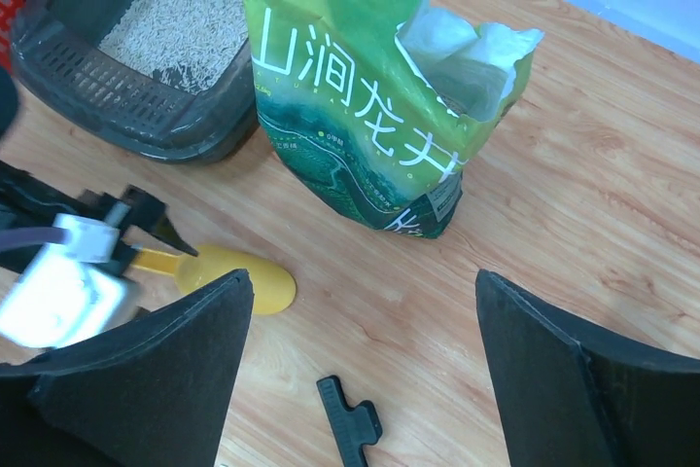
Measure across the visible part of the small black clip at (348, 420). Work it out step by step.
Actual span: about 4.4 cm
Endpoints: (331, 426), (377, 411)
Span in pixels = sqrt((377 - 331)^2 + (426 - 411)^2) = 48 px
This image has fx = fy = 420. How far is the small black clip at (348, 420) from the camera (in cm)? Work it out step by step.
Distance from the camera = focal length * actual span / span in pixels = 420 * 4.4 / 48 = 38.5 cm
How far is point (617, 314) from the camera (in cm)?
41.0
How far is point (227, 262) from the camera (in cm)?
40.3
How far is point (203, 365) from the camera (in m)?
0.106
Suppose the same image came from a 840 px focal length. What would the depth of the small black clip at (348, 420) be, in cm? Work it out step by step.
Distance from the camera = focal length * actual span / span in pixels = 840 * 4.4 / 48 = 77.0 cm
